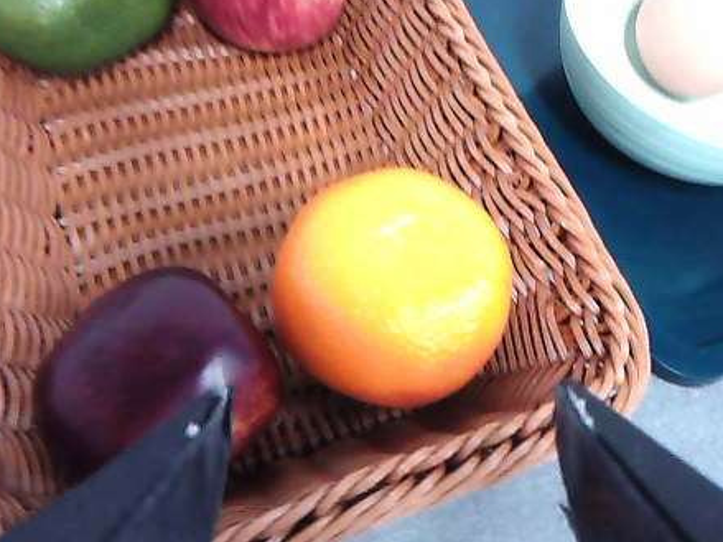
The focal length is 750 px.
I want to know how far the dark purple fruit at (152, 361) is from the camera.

approximately 20.3 cm

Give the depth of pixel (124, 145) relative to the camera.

approximately 30.1 cm

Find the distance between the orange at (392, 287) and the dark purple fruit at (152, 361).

approximately 6.8 cm

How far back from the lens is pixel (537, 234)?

approximately 25.0 cm

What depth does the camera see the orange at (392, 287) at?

approximately 21.7 cm

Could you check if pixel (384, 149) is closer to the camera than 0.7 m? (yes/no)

yes

